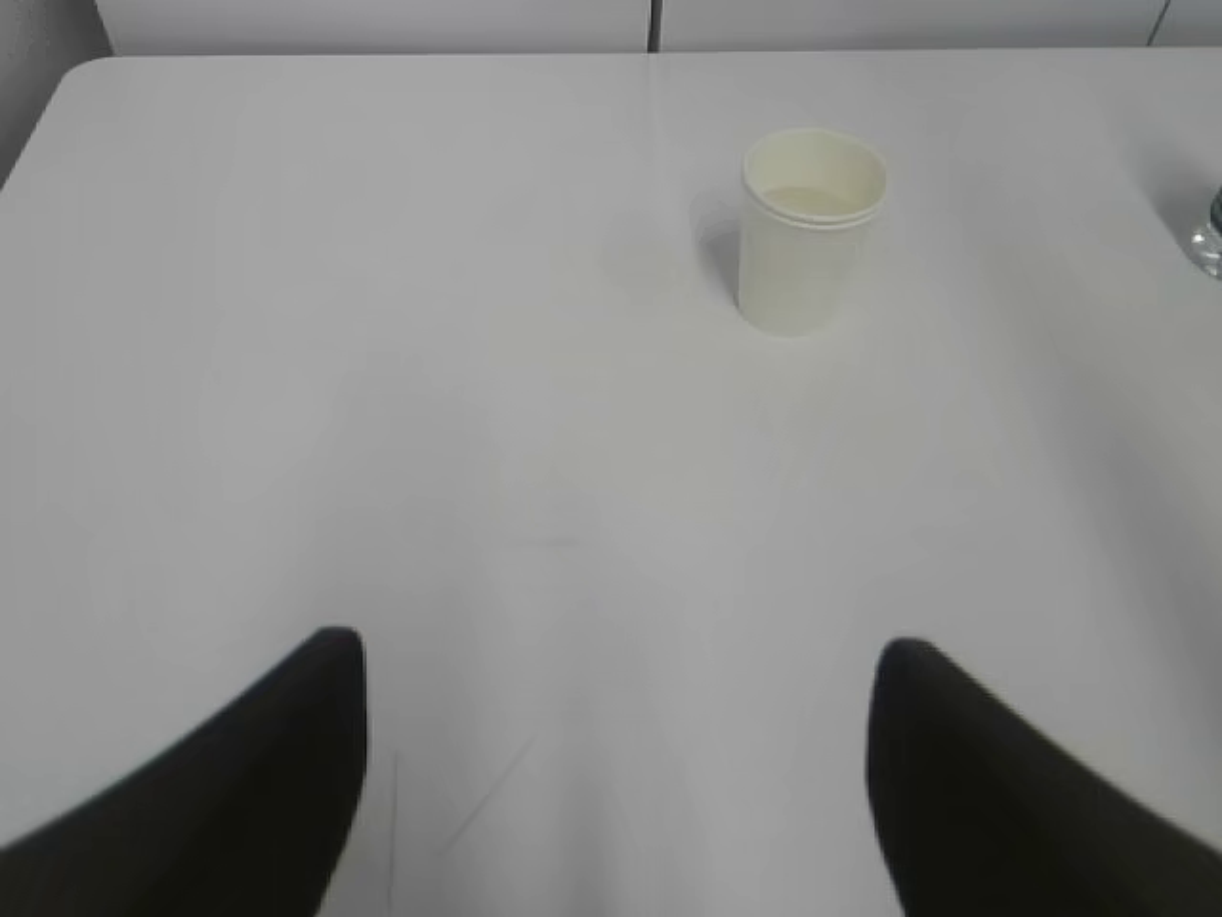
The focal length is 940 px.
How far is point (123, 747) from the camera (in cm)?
33.7
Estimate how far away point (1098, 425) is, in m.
0.456
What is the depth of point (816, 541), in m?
0.406
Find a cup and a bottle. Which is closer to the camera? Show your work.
Cup: pixel (816, 182), depth ~ 48.1 cm
Bottle: pixel (1207, 239), depth ~ 55.3 cm
Compare the depths: 48.1 < 55.3
Closer: cup
